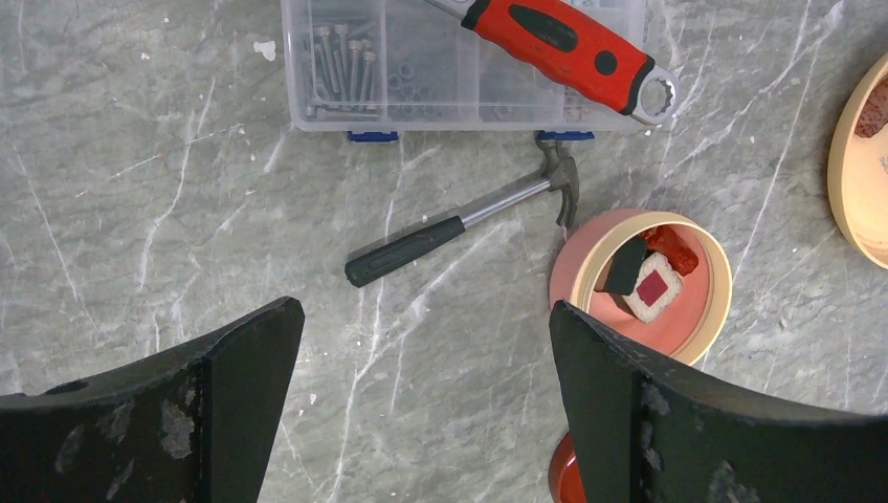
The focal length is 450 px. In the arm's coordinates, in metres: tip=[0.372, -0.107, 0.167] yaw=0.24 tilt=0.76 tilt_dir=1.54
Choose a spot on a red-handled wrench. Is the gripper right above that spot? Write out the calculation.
Red-handled wrench: pixel (544, 31)
Spot straight below the gripper: (375, 243)
Gap right in the picture ~ 0.080 m
Gap up in the picture ~ 0.116 m
Picture right, in the arm's axes = (cos(yaw), sin(yaw)) = (cos(0.24), sin(0.24)) = (0.971, 0.238)
Picture up, in the arm's axes = (-sin(yaw), cos(yaw)) = (-0.238, 0.971)
Move = gap right * picture right + gap up * picture up = 0.080 * (0.971, 0.238) + 0.116 * (-0.238, 0.971) = (0.050, 0.132) m
New position = tip + move = (0.372, -0.107) + (0.050, 0.132) = (0.422, 0.025) m
Length of the move = sqrt(0.050**2 + 0.132**2) = 0.141 m
Lined up (within 0.02 m)? 0.141 >= 0.02, so no
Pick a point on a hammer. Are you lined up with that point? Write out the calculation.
Hammer: pixel (396, 254)
Spot straight below the gripper: (375, 243)
Gap right in the picture ~ 0.012 m
Gap up in the picture ~ -0.006 m
Picture right, in the arm's axes = (cos(yaw), sin(yaw)) = (cos(0.24), sin(0.24)) = (0.971, 0.238)
Picture up, in the arm's axes = (-sin(yaw), cos(yaw)) = (-0.238, 0.971)
Move = gap right * picture right + gap up * picture up = 0.012 * (0.971, 0.238) + (-0.006) * (-0.238, 0.971) = (0.013, -0.003) m
New position = tip + move = (0.372, -0.107) + (0.013, -0.003) = (0.385, -0.110) m
Length of the move = sqrt(0.013**2 + (-0.003)**2) = 0.013 m
Lined up (within 0.02 m)? 0.013 < 0.02, so yes
